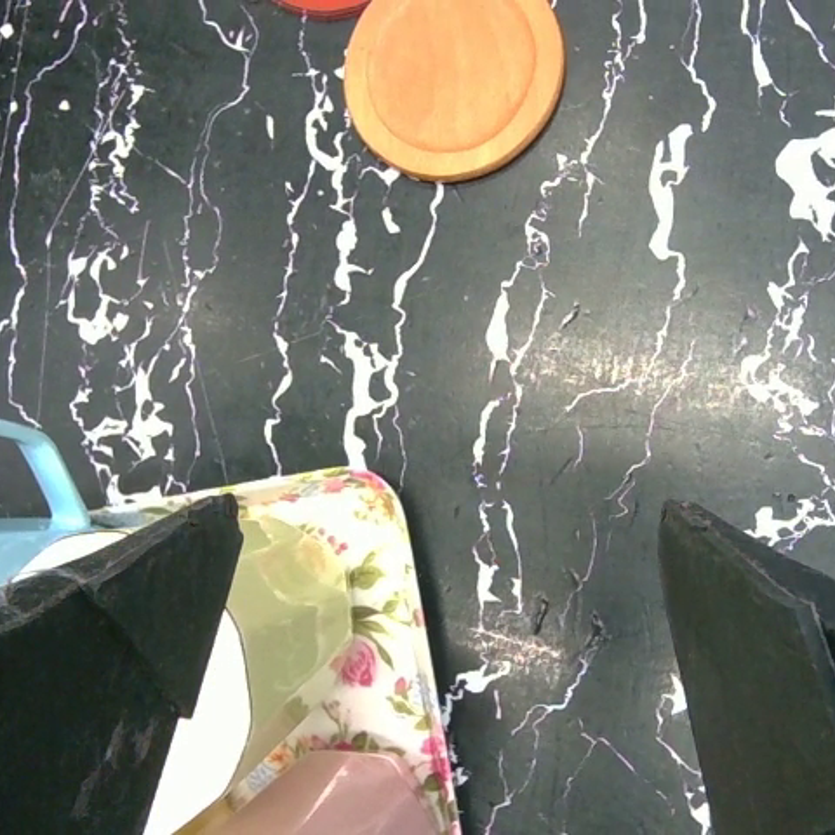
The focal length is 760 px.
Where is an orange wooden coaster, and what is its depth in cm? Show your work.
Pixel: (451, 60)
Edges: (347, 90), (559, 90)
Apparent size = 559 − 347 = 212 px
True size ≈ 8.7 cm
Depth = focal length × true size / apparent size = 760 × 8.7 / 212 = 31.2 cm
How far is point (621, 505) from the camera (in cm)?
29.1
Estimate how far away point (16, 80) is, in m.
0.34
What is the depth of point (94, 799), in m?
0.09
